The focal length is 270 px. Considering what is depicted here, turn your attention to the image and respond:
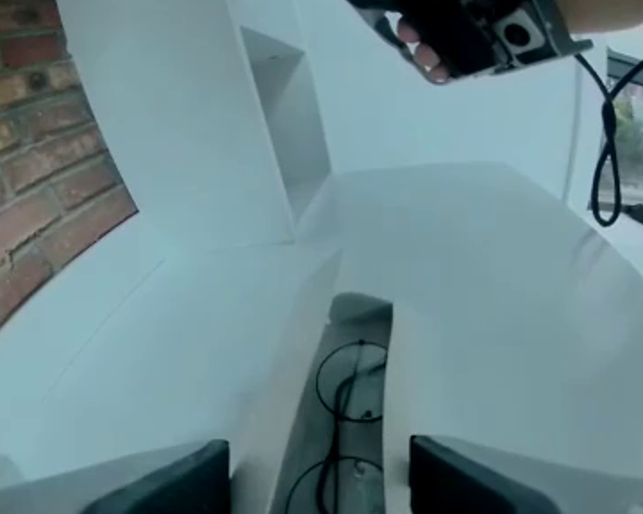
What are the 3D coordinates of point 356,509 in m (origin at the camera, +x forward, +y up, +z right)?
(0.090, -0.116, 0.016)

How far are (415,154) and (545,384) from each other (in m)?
0.472

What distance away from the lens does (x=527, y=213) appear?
0.982 ft

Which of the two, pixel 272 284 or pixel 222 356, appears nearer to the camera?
pixel 222 356

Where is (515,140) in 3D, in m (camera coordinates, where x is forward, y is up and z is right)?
(0.439, 0.234, 0.355)

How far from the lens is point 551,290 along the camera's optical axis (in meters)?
0.190

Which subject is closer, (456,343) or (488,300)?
(456,343)

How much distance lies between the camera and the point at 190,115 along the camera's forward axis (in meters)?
0.284

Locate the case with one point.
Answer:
(288,395)

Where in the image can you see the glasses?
(352,461)

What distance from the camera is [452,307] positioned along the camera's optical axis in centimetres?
19.8

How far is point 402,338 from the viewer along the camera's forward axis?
0.579 feet

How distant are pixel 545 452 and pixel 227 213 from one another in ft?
1.256

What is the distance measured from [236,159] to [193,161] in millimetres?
57

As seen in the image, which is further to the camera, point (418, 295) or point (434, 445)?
point (418, 295)

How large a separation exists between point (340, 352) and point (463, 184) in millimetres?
360

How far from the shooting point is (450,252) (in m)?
0.261

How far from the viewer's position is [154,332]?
24.7 centimetres

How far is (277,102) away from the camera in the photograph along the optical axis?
0.508 metres
